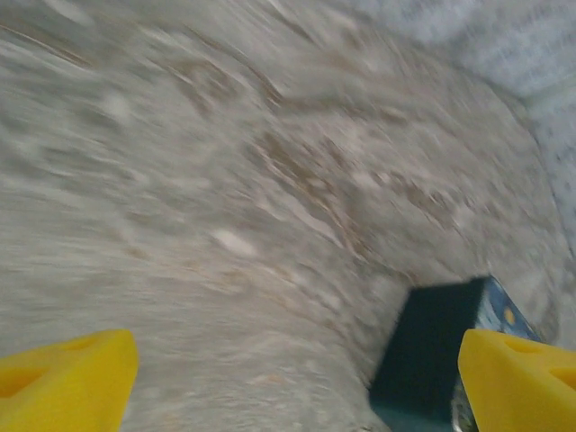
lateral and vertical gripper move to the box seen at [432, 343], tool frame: right by 0.11m; down by 0.13m
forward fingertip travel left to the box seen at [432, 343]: 0.13m
